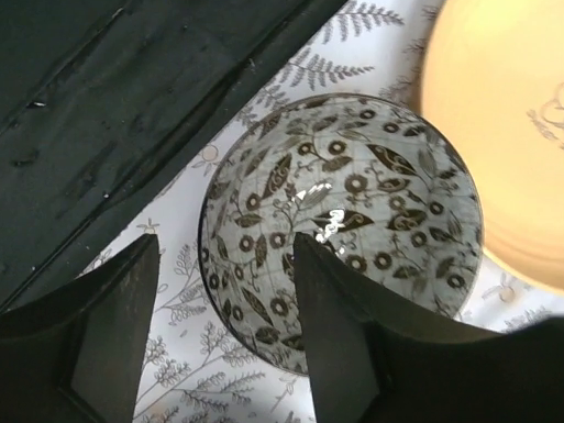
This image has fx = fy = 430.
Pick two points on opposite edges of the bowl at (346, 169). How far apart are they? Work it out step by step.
Real span ≈ 11.5 cm
Edge pixels: (203, 275), (468, 173)
Span in pixels = √((468 - 203)² + (275 - 173)²) = 284 px
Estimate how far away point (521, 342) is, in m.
0.036
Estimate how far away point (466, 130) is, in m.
0.226
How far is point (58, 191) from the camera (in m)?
0.222
